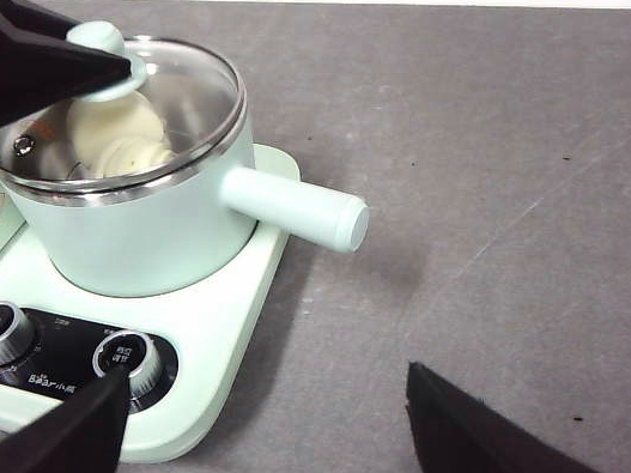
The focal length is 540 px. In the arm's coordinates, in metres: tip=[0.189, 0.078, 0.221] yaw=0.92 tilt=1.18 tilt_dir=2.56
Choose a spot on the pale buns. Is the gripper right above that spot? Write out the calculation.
Pale buns: pixel (120, 134)
Going straight down, the gripper lands: below the picture
Offset right in the picture ≈ -0.105 m
Offset up in the picture ≈ 0.233 m
Picture right, in the arm's axes = (cos(yaw), sin(yaw)) = (cos(0.92), sin(0.92)) = (0.606, 0.796)
Picture up, in the arm's axes = (-sin(yaw), cos(yaw)) = (-0.796, 0.606)
Move = offset right * picture right + offset up * picture up = -0.105 * (0.606, 0.796) + 0.233 * (-0.796, 0.606) = (-0.249, 0.058) m
Target = tip + move = (0.189, 0.078) + (-0.249, 0.058) = (-0.060, 0.136) m
Distance to move = sqrt((-0.249)^2 + 0.058^2) = 0.256 m
Lined up (within 0.02 m)? 0.256 >= 0.02, so no
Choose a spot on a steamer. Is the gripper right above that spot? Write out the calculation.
Steamer: pixel (137, 236)
Going straight down, the gripper lands: below the picture
Offset right in the picture ≈ -0.088 m
Offset up in the picture ≈ 0.155 m
Picture right, in the arm's axes = (cos(yaw), sin(yaw)) = (cos(0.92), sin(0.92)) = (0.606, 0.796)
Picture up, in the arm's axes = (-sin(yaw), cos(yaw)) = (-0.796, 0.606)
Move = offset right * picture right + offset up * picture up = -0.088 * (0.606, 0.796) + 0.155 * (-0.796, 0.606) = (-0.177, 0.024) m
Target = tip + move = (0.189, 0.078) + (-0.177, 0.024) = (0.012, 0.102) m
Distance to move = sqrt((-0.177)^2 + 0.024^2) = 0.179 m
Lined up (within 0.02 m)? 0.179 >= 0.02, so no
